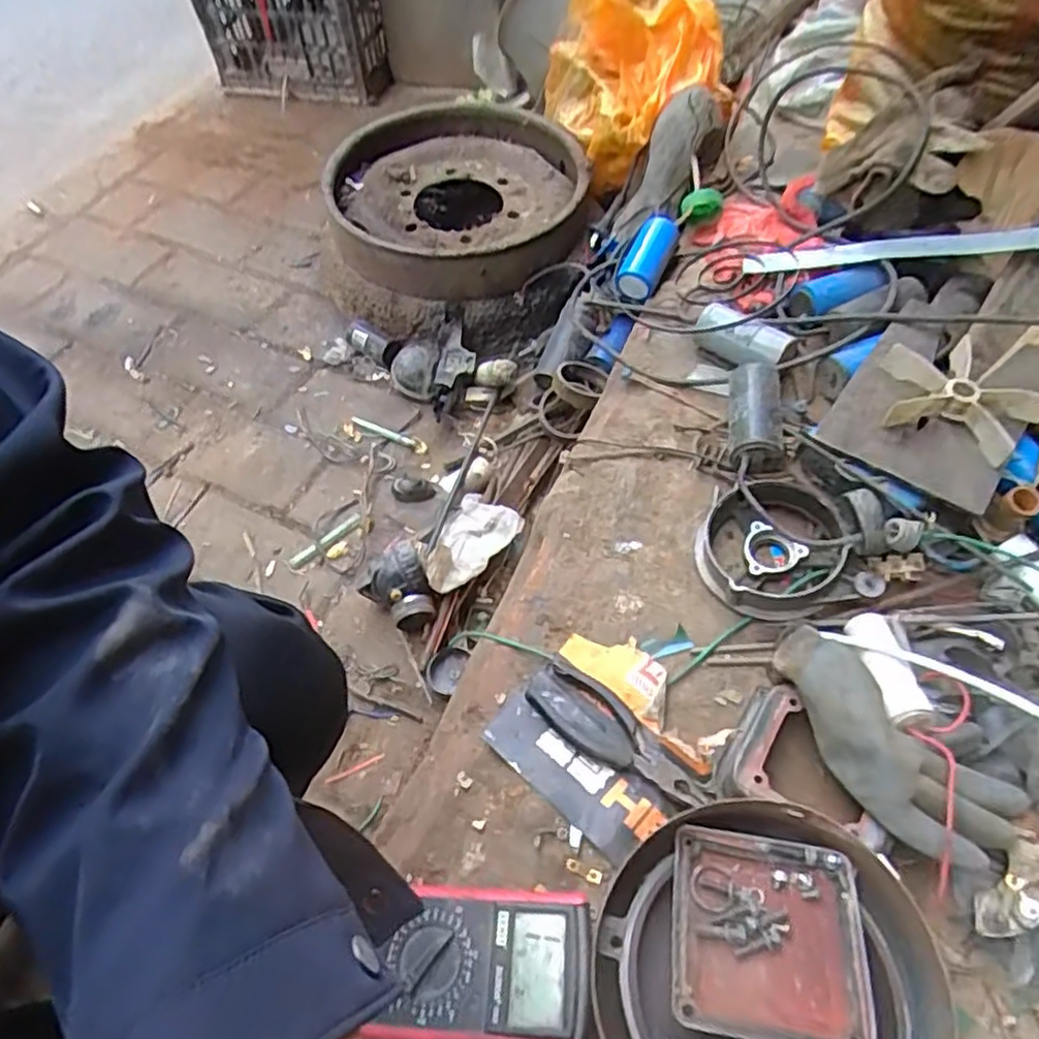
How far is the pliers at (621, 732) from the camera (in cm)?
55.9
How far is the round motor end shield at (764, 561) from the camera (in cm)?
63.7
